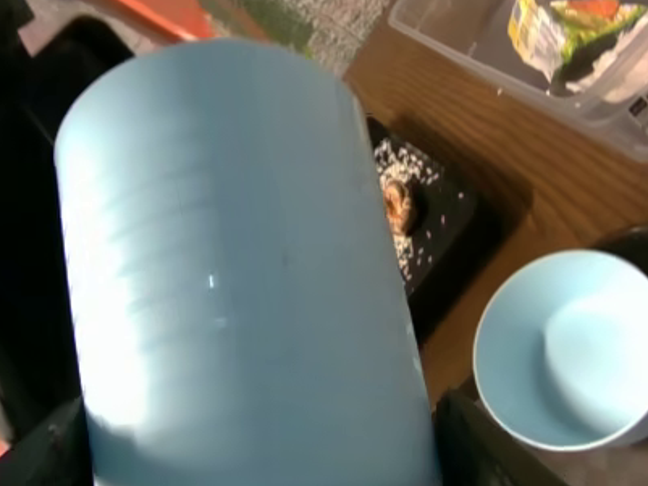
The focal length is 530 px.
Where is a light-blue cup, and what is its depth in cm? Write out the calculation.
Position in the image: (579, 346)
Edge pixels: (566, 253), (593, 448)
Span in the image = √((593 − 566)² + (448 − 253)²) = 197 px
True span ≈ 11.5 cm
Depth = focal length × true span ÷ span in the image = 530 × 11.5 ÷ 197 = 30.9 cm
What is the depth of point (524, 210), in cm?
42.6
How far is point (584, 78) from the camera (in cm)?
39.3
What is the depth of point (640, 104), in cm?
30.7
